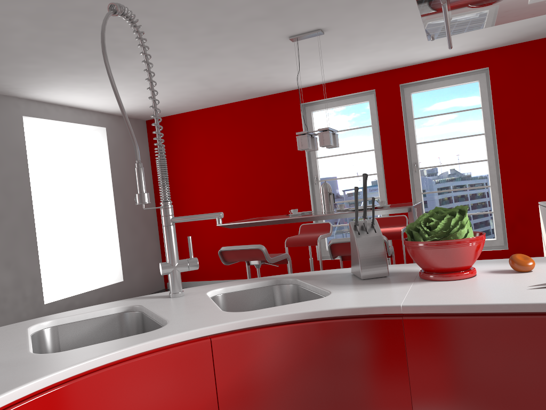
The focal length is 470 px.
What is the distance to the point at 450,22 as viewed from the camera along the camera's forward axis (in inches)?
55.6

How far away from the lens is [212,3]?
3368 mm

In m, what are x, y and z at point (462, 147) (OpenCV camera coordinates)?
(2.27, -0.70, 5.68)

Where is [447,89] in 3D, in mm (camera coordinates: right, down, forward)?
(2104, -1395, 5713)

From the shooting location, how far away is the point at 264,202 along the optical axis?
259 inches

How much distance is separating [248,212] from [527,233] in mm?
3486

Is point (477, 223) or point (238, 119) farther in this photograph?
point (238, 119)

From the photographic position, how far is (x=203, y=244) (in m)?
6.99

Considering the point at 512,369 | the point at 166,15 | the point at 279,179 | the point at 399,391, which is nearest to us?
the point at 512,369

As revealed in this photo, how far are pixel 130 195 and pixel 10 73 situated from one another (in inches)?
104

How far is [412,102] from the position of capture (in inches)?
231

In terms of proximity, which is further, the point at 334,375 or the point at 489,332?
the point at 334,375

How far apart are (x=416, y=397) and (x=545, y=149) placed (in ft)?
16.6

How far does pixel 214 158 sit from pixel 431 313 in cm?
595

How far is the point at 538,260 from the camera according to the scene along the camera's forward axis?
1464mm

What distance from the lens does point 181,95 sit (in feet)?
19.6

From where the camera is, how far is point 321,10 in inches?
146

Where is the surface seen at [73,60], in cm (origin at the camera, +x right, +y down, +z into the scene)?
(-177, -129, 421)

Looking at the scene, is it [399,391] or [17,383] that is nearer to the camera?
[17,383]

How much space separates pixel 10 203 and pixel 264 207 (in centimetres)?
309

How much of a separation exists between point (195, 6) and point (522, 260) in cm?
289

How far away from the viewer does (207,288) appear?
1.64m

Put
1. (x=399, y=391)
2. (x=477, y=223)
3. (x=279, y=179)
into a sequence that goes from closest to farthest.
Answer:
(x=399, y=391)
(x=477, y=223)
(x=279, y=179)
